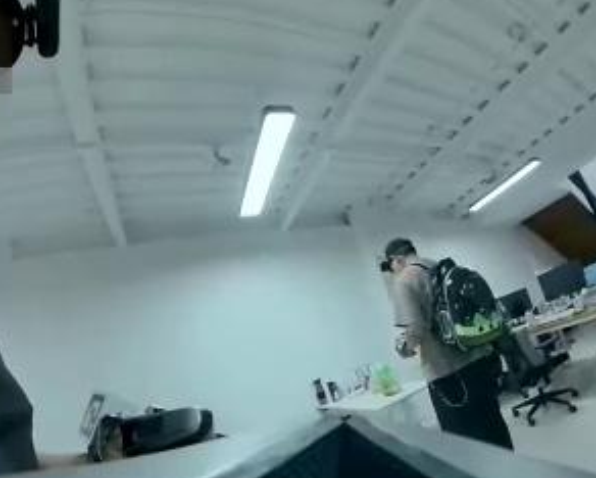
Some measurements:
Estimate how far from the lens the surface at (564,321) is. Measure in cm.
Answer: Roughly 238.6 centimetres from the viewpoint.
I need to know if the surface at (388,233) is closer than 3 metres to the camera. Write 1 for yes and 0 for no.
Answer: 0
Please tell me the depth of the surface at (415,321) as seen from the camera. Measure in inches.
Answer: The camera is 59.8 inches from the surface at (415,321).
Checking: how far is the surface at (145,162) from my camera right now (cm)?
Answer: Roughly 245.3 centimetres.
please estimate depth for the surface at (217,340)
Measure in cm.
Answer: 298.4 centimetres or so.
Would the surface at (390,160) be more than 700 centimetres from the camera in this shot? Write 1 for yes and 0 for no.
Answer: 0
